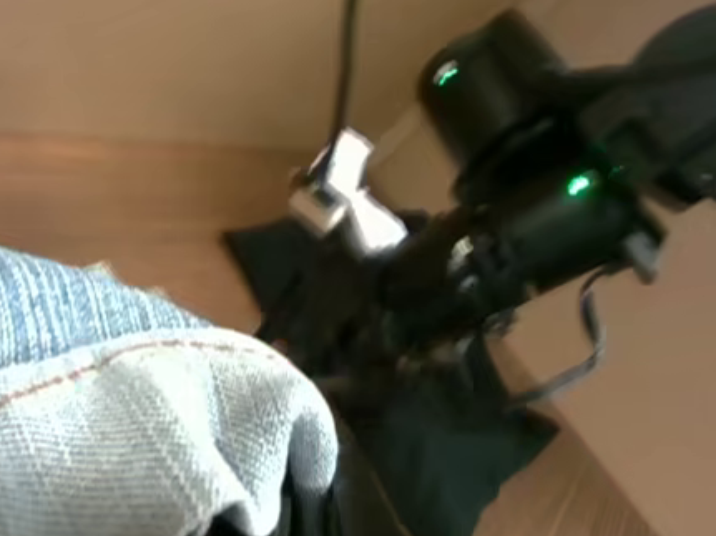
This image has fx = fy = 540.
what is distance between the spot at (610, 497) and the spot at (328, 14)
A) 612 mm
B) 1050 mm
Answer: A)
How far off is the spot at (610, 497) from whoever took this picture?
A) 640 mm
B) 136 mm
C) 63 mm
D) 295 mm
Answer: A)
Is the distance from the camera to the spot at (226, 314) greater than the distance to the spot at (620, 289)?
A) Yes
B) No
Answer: B)
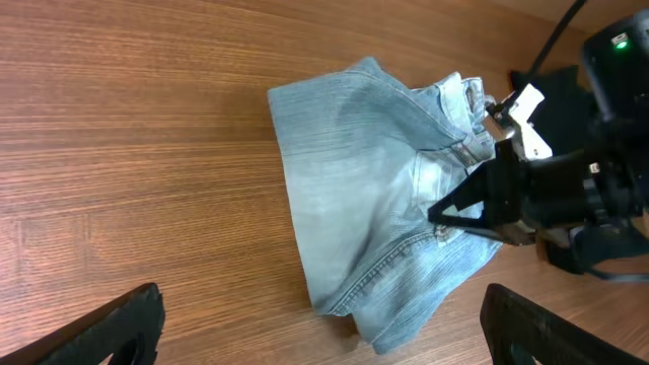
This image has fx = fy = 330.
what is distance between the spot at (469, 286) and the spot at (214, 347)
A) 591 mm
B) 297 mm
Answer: B)
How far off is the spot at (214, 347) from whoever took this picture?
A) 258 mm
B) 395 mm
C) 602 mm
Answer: A)
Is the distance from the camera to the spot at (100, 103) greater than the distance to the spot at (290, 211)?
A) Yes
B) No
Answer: B)
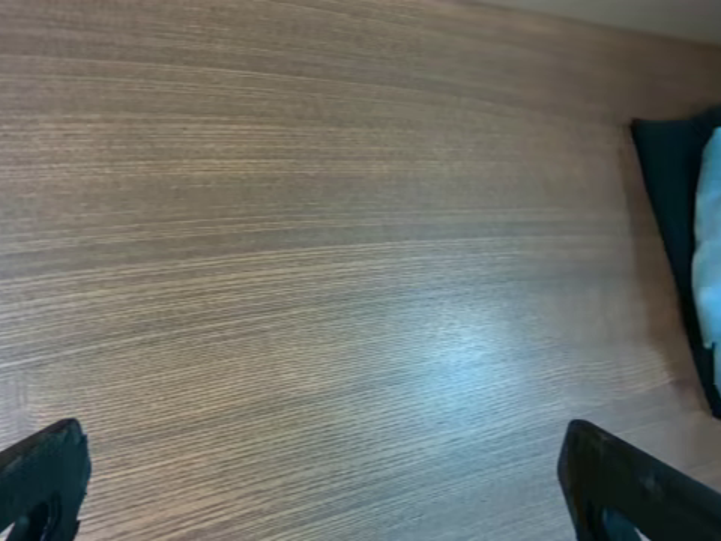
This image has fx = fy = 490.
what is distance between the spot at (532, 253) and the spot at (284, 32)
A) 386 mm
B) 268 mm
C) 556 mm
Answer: B)
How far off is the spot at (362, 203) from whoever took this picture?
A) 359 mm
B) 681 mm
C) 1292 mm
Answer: A)
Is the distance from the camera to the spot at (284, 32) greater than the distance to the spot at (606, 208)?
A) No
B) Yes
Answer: A)
